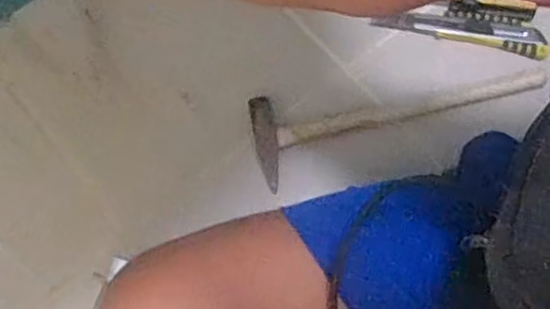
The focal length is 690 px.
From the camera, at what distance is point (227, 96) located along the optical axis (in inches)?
30.25

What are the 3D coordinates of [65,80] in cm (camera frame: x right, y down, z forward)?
(-23.9, -8.5, 78.3)

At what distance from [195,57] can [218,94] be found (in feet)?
0.175

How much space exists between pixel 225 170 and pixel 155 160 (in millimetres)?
80

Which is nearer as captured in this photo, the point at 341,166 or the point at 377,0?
the point at 377,0

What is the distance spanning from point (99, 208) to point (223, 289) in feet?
0.859

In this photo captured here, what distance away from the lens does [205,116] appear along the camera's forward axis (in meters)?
0.765

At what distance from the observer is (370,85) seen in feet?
2.469

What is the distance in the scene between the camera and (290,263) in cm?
53.3

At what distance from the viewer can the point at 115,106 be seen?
2.539ft

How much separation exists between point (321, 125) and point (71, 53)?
0.304m

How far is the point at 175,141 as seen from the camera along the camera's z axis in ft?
2.483

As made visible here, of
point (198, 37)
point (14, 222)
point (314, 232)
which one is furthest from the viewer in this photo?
point (198, 37)

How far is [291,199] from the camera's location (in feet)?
2.301

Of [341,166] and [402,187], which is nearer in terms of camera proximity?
[402,187]

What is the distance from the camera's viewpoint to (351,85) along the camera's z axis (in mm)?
754

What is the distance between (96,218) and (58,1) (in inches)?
10.66

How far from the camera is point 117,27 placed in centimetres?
79.7

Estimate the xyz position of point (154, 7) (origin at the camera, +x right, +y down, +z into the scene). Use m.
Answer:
(-0.140, -0.171, 0.795)

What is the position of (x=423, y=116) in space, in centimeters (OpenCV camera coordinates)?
(16.0, -4.1, 74.1)

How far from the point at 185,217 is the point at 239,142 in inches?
3.97

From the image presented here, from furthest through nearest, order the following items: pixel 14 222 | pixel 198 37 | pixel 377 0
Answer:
pixel 198 37 → pixel 14 222 → pixel 377 0

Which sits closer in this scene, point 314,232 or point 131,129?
point 314,232
